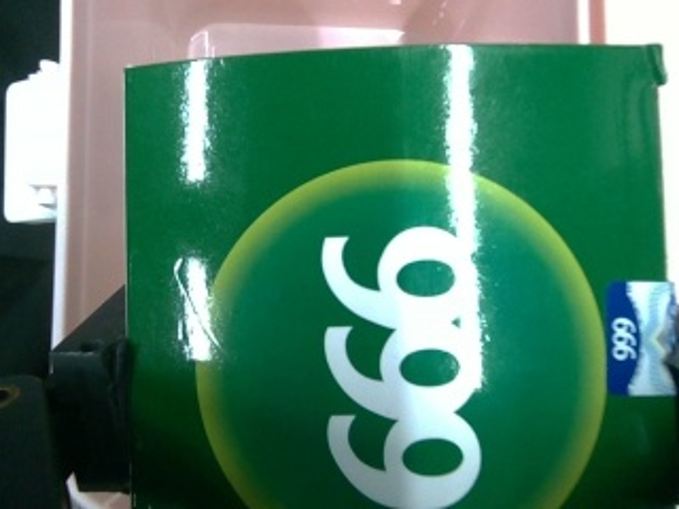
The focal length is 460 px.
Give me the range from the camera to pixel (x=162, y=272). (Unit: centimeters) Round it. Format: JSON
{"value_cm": 7}

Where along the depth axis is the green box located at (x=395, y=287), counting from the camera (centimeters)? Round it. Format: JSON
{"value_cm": 7}

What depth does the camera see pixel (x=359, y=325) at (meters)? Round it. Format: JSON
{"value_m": 0.07}

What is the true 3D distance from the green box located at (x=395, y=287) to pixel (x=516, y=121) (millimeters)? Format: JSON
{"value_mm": 29}

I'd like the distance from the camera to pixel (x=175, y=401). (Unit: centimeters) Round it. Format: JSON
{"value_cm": 7}

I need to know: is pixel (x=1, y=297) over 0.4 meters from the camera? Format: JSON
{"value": false}

